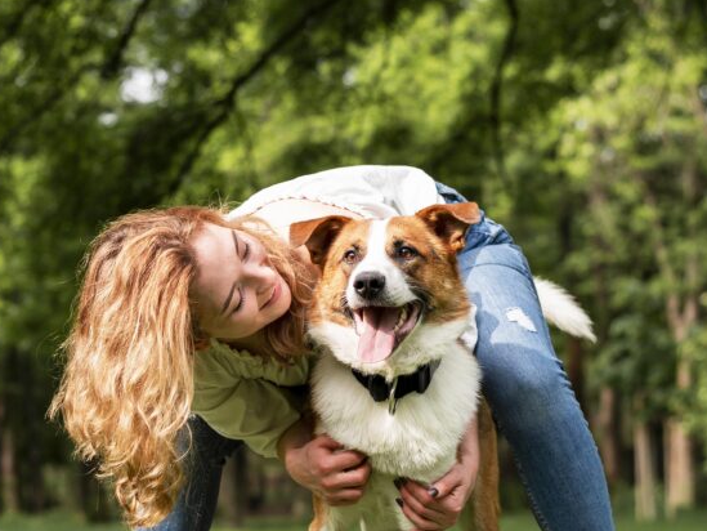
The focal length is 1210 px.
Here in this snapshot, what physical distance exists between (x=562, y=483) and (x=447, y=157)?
7.86 m

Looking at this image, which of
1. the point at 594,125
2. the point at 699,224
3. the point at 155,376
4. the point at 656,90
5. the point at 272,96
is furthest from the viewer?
the point at 699,224

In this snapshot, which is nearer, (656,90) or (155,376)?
(155,376)

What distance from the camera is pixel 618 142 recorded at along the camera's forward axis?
20306 mm

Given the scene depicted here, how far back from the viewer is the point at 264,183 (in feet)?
47.4

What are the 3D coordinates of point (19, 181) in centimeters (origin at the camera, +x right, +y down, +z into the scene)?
(-408, -103, 1480)

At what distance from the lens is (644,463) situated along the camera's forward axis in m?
28.4

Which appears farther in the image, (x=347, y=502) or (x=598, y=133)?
(x=598, y=133)

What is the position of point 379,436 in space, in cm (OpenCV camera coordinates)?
(7, 49, 351)

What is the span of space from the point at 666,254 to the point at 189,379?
79.3 ft

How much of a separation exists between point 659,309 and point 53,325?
1983cm

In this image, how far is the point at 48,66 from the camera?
9660 mm

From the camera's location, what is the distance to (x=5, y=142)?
975cm

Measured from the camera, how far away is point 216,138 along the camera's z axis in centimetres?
1181

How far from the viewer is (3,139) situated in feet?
32.2

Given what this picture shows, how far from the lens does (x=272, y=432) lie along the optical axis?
3.98 metres

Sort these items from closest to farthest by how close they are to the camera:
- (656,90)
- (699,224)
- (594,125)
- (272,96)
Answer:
(272,96), (656,90), (594,125), (699,224)

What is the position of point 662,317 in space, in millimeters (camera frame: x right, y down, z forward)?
(7507, 1266, 29593)

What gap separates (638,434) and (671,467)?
1.40m

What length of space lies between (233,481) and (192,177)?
16.1 metres

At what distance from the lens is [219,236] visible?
3536mm

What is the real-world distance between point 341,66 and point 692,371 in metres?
15.4

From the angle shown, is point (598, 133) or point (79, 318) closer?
point (79, 318)
